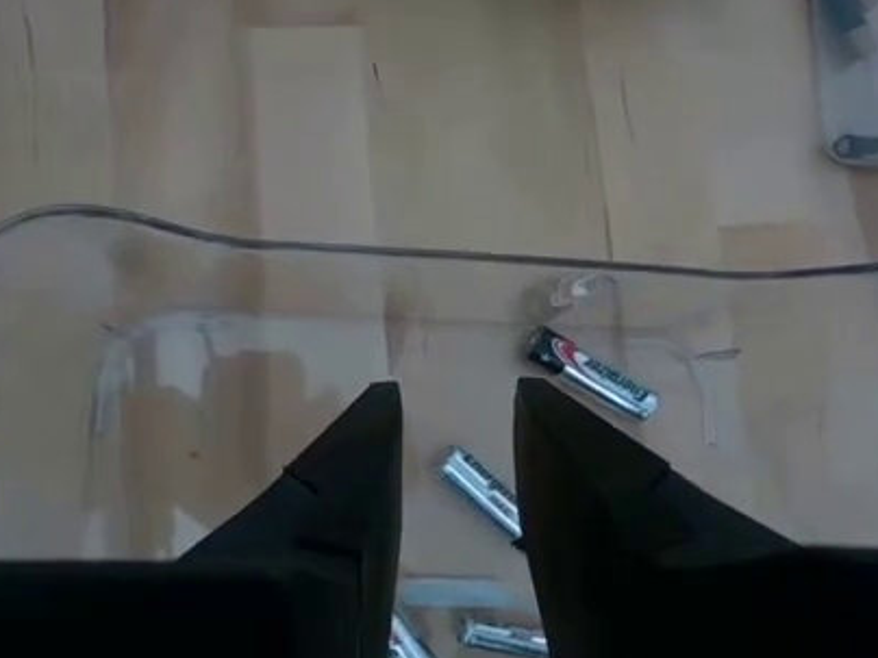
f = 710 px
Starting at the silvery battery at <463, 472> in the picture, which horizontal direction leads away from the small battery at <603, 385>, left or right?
left
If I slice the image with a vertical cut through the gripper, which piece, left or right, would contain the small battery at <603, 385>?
right
